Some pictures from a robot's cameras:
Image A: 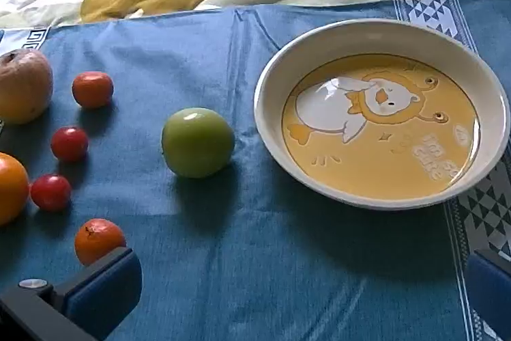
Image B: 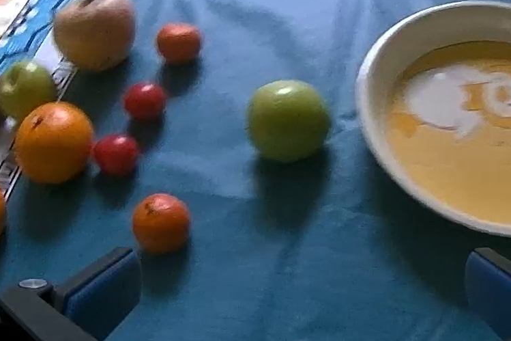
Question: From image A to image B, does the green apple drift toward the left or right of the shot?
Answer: Right.

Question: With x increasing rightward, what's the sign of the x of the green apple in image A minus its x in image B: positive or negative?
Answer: Negative.

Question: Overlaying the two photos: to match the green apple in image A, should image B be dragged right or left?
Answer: Left.

